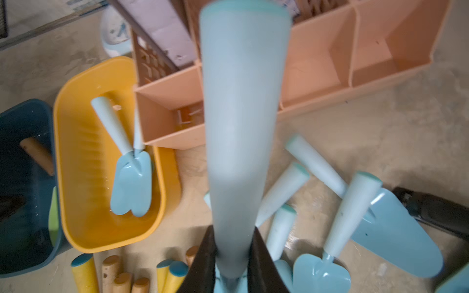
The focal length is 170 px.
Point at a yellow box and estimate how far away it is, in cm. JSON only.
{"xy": [96, 231], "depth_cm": 24.9}
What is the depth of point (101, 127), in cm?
31.3
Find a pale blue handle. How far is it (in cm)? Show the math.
Location: (100, 103)
Endpoints: (97, 97), (126, 153)
Size in pixels = √((126 − 97)² + (153 − 97)²) = 63 px
Real size ≈ 10.0 cm
Depth = focal length × real size ÷ size in pixels = 170 × 10.0 ÷ 63 = 27.0 cm
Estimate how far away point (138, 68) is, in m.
0.21
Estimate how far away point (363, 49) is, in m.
0.23
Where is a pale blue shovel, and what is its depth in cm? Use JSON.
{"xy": [132, 179], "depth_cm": 27.4}
